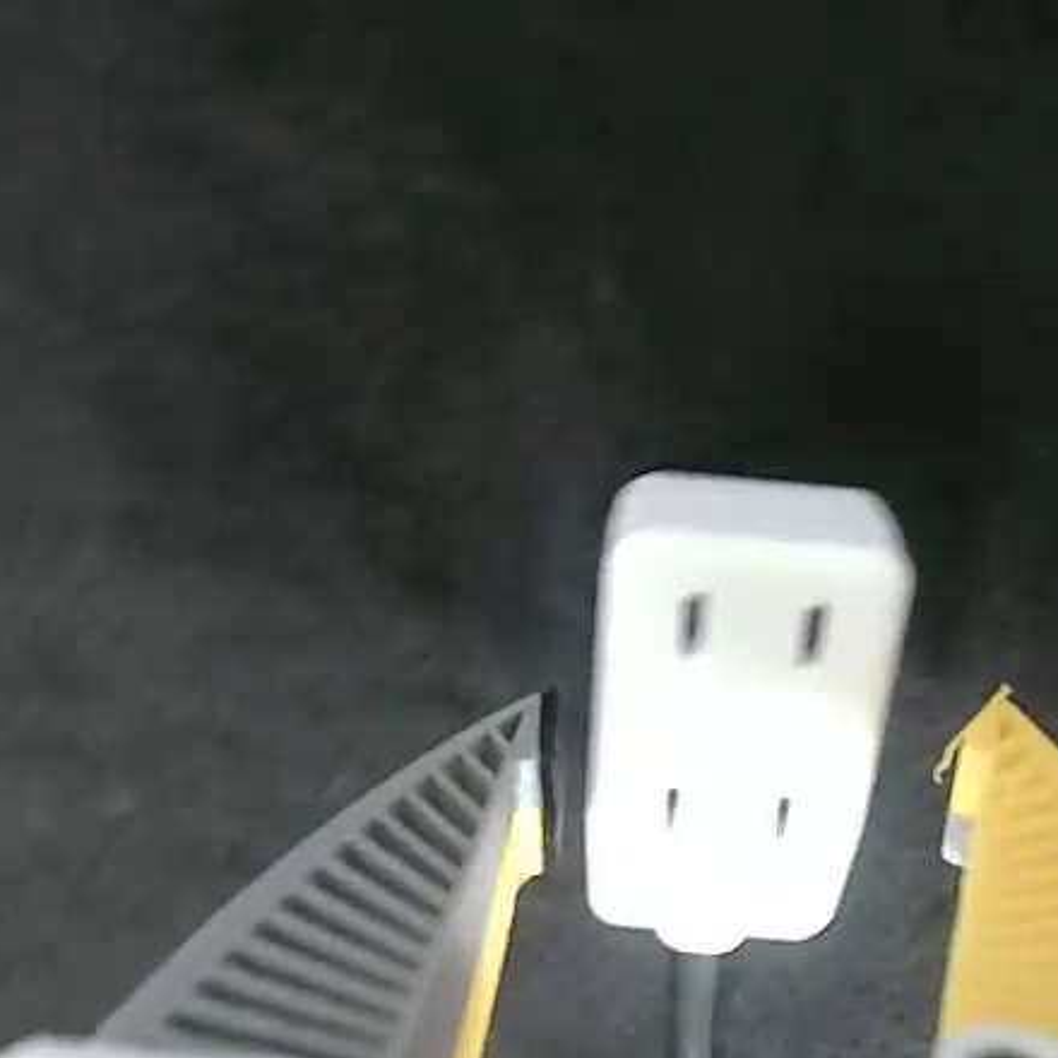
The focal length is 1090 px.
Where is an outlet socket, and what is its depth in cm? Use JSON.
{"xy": [753, 604], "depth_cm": 11.0}
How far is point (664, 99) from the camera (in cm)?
11.1
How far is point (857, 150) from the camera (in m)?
0.11
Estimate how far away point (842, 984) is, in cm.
15.1
